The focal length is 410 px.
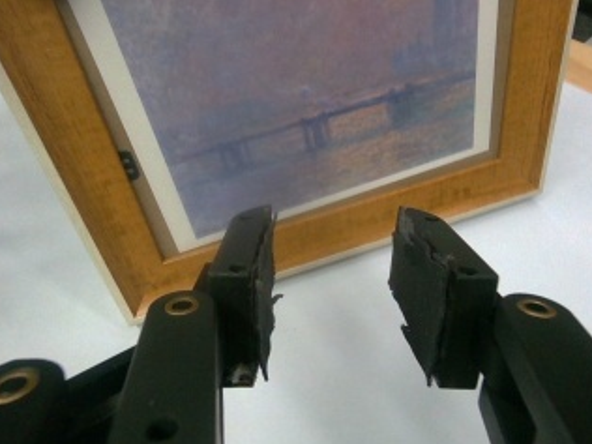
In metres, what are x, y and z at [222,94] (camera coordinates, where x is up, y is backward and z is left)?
(0.056, -0.178, 0.032)

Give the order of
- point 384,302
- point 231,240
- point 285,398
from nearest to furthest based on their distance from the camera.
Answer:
point 231,240, point 285,398, point 384,302

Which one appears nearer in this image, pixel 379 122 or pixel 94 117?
pixel 94 117

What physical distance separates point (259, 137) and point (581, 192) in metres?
0.211

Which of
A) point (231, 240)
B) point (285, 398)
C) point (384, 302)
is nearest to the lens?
point (231, 240)

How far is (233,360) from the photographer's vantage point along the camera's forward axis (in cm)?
7.9

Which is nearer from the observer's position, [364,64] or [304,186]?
[364,64]

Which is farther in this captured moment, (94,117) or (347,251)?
(347,251)

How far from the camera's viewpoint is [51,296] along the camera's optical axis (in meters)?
0.226

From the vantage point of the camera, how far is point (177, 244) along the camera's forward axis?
210 millimetres

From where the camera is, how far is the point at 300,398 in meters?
0.194

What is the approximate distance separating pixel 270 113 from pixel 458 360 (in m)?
0.140

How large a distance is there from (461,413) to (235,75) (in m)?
0.184

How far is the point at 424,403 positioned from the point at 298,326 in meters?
0.070

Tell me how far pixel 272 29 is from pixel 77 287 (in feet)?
0.573

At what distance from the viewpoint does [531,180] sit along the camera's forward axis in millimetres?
244

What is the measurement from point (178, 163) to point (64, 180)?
1.88 inches

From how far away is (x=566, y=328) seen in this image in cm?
6.4

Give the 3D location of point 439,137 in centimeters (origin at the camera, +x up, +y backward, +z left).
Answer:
(4.5, -21.6, -7.6)

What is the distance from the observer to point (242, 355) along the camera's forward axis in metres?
0.079

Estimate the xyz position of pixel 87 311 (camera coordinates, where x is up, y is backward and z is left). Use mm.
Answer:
(-49, -221, 114)

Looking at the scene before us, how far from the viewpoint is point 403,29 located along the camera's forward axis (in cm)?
18.1

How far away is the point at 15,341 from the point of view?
0.696 ft
